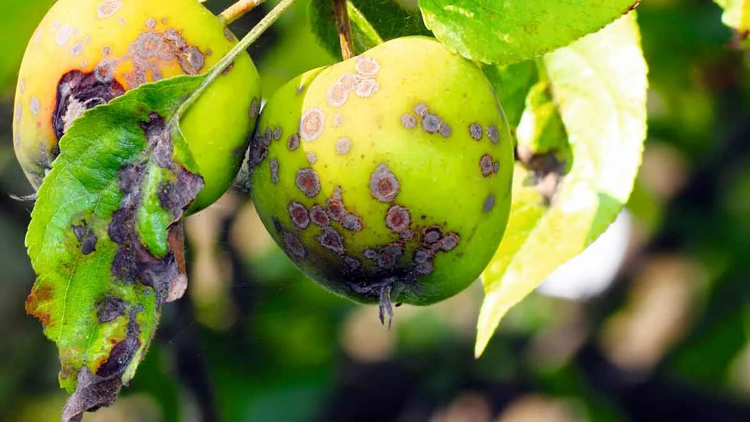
Q: The apple with scab spots seen at (385,172) vs the sunlit leaf seen at (592,174), which is nearer the lens?
A: the apple with scab spots
Q: distance from the leaf seen at (113,237) to the sunlit leaf seen at (592,174)?
A: 121 millimetres
Q: Please estimate the real-world length of the sunlit leaf seen at (592,174), taking its longest visible dimension.
A: 91 millimetres
